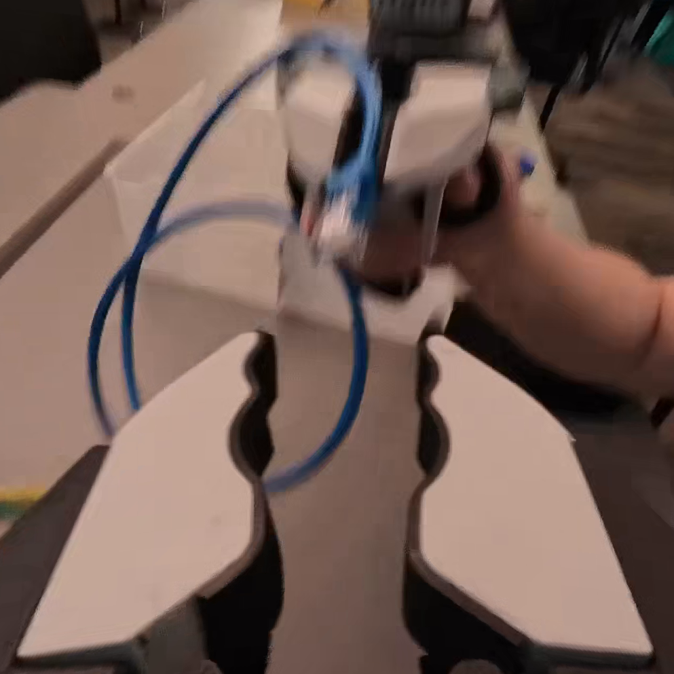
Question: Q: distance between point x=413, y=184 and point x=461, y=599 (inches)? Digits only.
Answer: 4.6

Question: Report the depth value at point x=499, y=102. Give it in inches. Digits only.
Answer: 7.3

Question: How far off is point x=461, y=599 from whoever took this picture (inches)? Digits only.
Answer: 2.6

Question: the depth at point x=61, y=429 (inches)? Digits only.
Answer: 14.8

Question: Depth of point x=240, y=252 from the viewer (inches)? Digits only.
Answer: 18.6

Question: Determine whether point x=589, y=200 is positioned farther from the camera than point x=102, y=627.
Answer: yes

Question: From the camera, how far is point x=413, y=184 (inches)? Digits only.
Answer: 6.1

